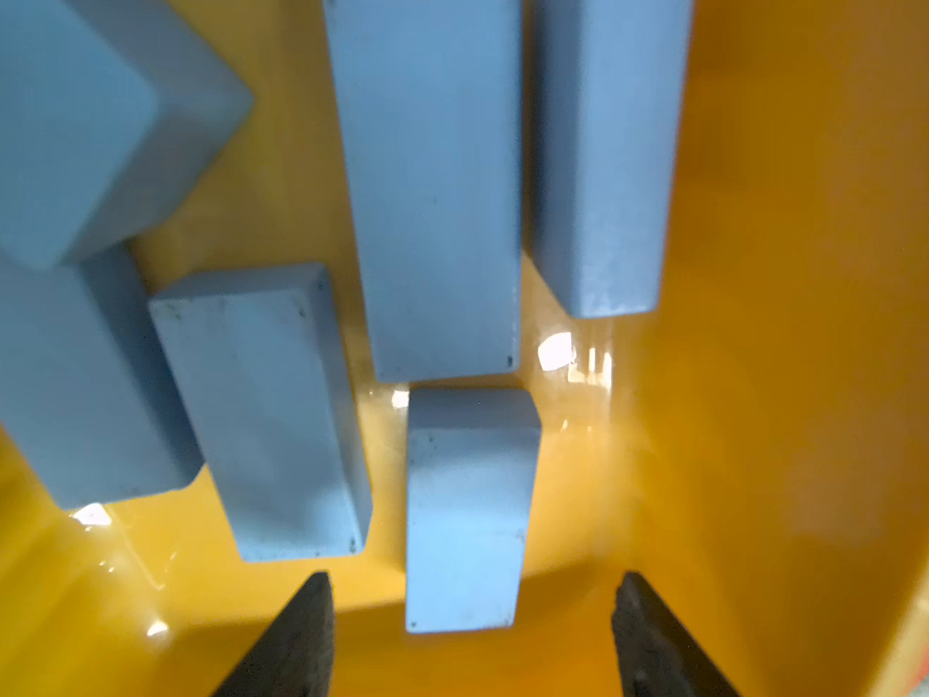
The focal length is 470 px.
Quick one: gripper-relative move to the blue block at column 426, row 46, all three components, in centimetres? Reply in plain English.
The displacement from the fingertips to the blue block at column 426, row 46 in the end-effector frame is 0.6 centimeters left, 9.1 centimeters up and 1.4 centimeters forward.
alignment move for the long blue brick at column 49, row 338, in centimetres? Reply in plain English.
To line the gripper up with the long blue brick at column 49, row 338, it should move 7.1 centimeters left and 5.0 centimeters up.
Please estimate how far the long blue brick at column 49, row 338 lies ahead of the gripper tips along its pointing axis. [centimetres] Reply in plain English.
Along the tool axis, the long blue brick at column 49, row 338 sits beyond the tool tip by 0.9 centimeters.
